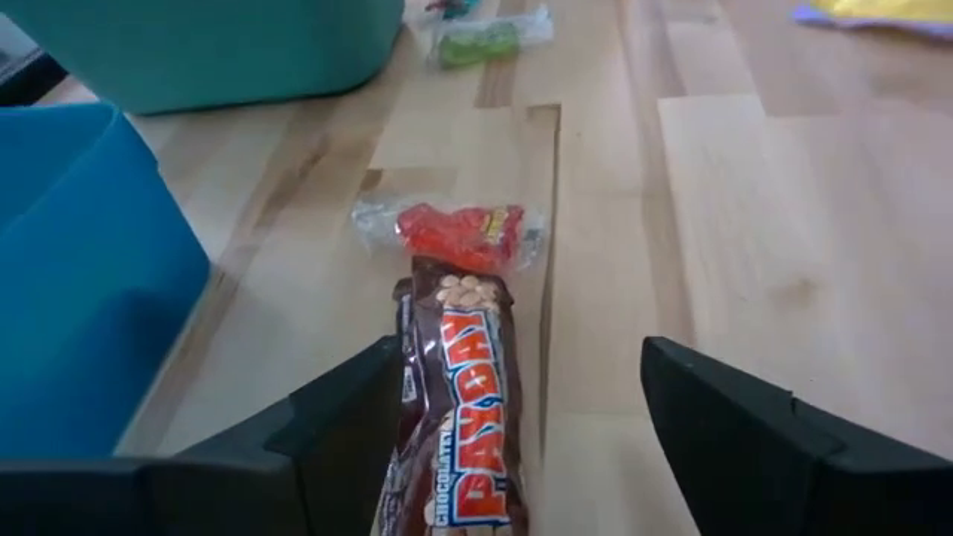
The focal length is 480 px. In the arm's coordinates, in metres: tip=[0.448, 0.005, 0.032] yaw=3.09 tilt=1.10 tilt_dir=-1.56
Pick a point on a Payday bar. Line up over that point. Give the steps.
Payday bar: pixel (459, 390)
Spot straight below the gripper: (534, 424)
Error right in the picture ≈ -0.018 m
Error up in the picture ≈ 0.001 m
Picture right, in the arm's axes = (cos(yaw), sin(yaw)) = (cos(3.09), sin(3.09)) = (-0.999, 0.052)
Picture up, in the arm's axes = (-sin(yaw), cos(yaw)) = (-0.052, -0.999)
Move = error right × picture right + error up × picture up = -0.018 × (-0.999, 0.052) + 0.001 × (-0.052, -0.999) = (0.018, -0.002) m
Target = tip + move = (0.448, 0.005) + (0.018, -0.002) = (0.466, 0.003) m
Distance to move = √(0.018² + (-0.002)²) = 0.018 m
Lined up before the move (within 0.02 m)? 0.018 < 0.02, so yes
